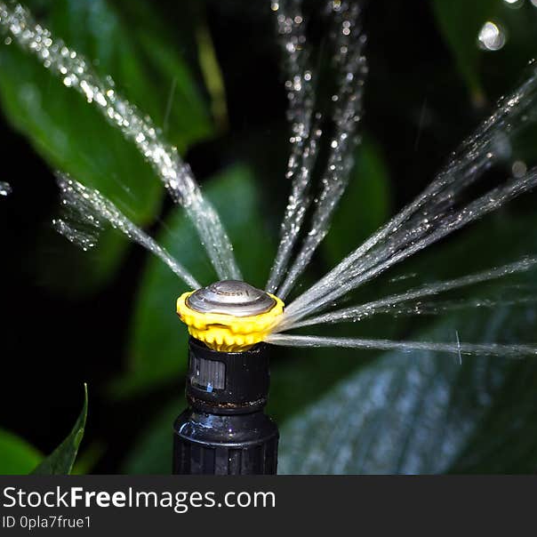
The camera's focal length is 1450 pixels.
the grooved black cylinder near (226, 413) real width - 2.5 cm
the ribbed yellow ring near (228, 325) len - 2.5 cm
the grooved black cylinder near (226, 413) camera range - 38.4 cm
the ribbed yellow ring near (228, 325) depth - 37.5 cm
